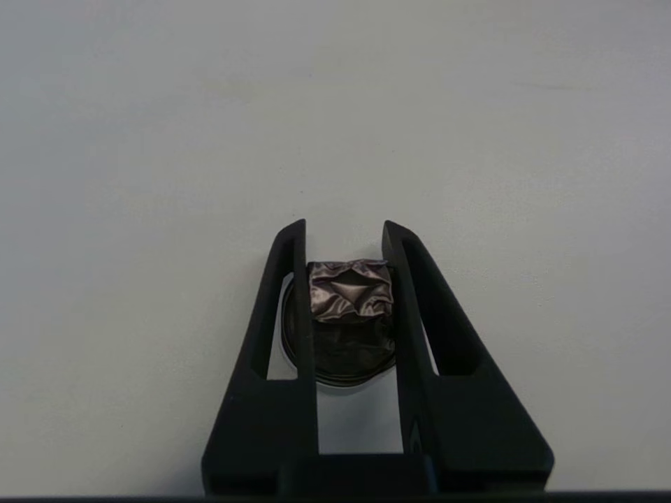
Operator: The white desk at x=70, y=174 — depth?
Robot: 12.5 cm
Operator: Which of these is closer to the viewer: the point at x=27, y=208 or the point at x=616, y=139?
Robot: the point at x=27, y=208
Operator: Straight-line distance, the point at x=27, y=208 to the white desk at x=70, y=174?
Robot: 1.5 cm
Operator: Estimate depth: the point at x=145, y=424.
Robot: 10.8 cm
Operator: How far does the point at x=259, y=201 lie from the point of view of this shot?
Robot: 13.0 cm
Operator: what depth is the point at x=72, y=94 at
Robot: 13.3 cm
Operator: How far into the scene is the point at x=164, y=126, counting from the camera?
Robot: 13.3 cm
